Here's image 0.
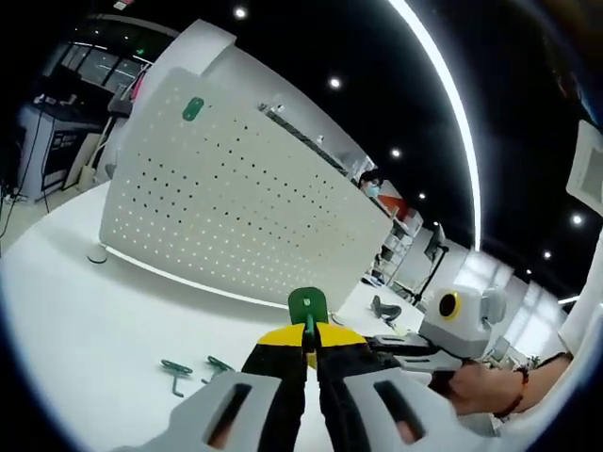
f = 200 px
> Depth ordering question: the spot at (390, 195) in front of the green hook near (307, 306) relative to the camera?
no
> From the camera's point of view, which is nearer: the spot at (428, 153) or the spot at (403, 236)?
spot at (428, 153)
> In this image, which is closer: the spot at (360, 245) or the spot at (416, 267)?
spot at (360, 245)
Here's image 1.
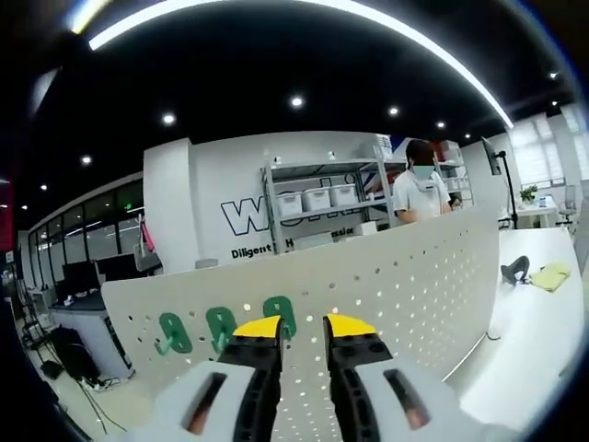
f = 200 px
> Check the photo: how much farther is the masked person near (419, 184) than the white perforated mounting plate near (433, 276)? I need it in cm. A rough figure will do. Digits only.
107
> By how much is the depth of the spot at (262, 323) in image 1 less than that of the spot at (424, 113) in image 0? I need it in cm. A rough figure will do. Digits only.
194
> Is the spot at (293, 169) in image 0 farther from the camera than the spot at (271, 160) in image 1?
no
